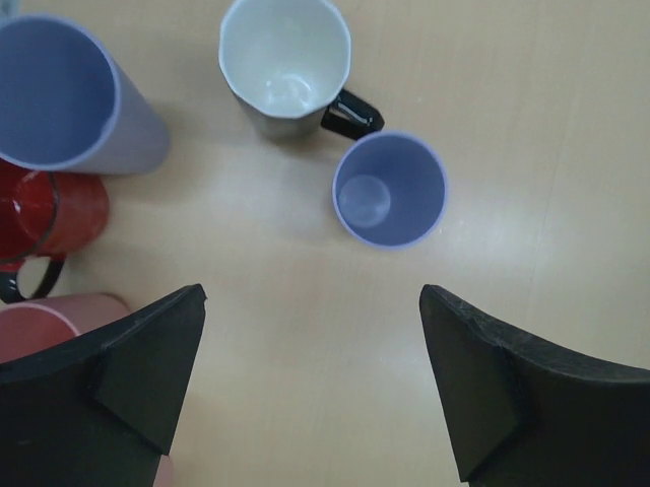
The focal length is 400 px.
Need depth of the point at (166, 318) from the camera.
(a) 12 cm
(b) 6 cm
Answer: (a)
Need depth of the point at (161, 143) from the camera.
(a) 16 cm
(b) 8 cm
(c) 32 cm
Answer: (c)
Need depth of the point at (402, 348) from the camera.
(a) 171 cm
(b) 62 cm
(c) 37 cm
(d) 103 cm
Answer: (c)
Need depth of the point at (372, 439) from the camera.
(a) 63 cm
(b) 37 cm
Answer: (b)
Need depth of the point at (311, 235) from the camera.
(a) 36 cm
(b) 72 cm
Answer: (a)
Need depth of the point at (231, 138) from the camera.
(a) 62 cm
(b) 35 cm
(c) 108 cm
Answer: (b)
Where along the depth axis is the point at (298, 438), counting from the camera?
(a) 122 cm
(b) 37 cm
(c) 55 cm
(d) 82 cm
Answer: (b)
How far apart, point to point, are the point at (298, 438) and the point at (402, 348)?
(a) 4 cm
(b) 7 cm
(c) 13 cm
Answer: (c)
